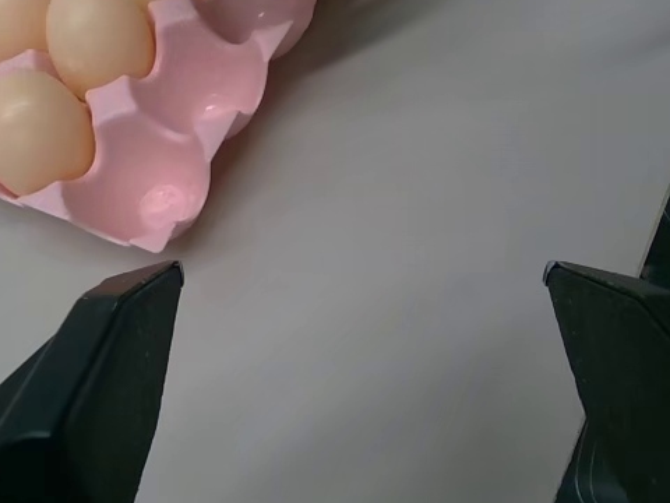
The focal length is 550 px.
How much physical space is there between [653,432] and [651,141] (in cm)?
16.5

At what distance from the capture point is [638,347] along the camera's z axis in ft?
0.251

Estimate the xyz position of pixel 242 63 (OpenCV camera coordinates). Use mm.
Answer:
(-35, -71, 205)

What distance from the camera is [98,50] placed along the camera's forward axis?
0.620ft

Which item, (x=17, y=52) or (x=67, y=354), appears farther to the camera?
(x=17, y=52)

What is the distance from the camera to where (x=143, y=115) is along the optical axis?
7.36 inches

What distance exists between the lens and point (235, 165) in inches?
8.36

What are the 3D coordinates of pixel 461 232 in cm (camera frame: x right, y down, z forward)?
(4.3, -0.6, 19.0)

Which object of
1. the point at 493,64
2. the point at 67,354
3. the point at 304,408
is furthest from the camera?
the point at 493,64

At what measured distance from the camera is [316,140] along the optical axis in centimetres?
21.5

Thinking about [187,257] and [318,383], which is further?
[187,257]

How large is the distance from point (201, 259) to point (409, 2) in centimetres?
15.0

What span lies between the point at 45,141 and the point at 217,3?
9.0cm

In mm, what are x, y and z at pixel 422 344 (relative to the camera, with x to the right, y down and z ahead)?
(27, 29, 169)

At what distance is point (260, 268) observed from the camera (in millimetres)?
188

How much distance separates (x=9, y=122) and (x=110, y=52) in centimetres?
4.3

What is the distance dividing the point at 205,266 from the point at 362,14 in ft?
0.448

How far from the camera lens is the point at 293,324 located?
176 mm

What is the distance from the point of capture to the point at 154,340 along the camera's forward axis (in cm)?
8.4

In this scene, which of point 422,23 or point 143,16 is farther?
point 422,23

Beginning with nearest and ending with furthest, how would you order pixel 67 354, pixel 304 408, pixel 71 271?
1. pixel 67 354
2. pixel 304 408
3. pixel 71 271

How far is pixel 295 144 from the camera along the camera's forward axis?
0.705ft

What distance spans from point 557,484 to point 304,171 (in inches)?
5.18
